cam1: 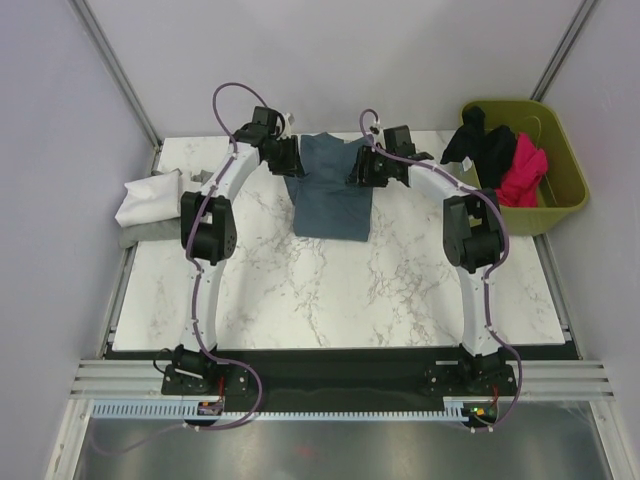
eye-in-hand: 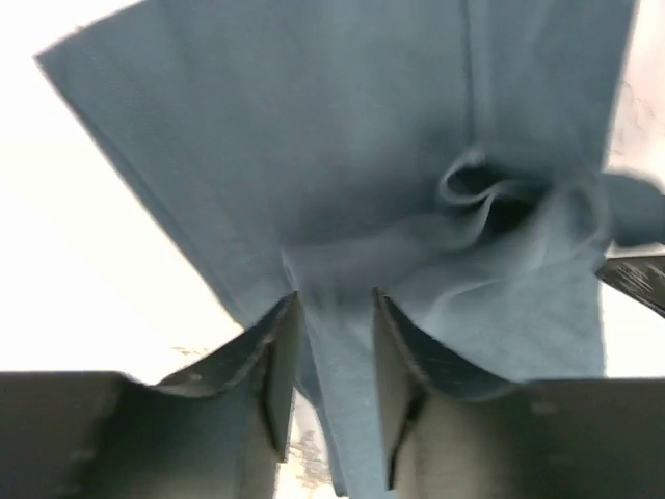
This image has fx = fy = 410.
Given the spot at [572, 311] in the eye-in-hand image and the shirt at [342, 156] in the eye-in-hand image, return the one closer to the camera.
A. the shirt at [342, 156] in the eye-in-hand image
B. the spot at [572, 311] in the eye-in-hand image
A.
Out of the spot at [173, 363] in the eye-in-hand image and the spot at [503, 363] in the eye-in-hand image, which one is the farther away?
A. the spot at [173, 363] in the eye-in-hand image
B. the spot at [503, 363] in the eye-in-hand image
B.
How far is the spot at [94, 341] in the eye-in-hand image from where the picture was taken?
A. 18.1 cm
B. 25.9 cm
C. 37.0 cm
A.
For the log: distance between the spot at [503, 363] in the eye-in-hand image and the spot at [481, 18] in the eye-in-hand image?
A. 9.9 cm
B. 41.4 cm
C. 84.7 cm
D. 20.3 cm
D.
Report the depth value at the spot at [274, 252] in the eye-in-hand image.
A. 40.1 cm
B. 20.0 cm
B.
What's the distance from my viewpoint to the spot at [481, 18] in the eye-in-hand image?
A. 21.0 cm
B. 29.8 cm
A.
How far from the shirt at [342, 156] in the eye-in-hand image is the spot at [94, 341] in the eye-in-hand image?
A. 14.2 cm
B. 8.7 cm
A.
